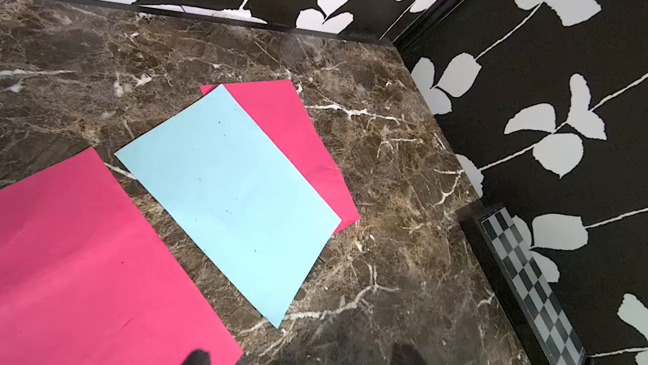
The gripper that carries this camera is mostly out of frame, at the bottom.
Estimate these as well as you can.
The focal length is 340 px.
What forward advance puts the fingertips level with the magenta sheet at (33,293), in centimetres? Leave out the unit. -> 10.5
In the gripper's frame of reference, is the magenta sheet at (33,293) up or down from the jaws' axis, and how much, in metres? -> 0.084 down
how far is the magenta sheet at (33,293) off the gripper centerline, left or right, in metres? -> 0.178 left
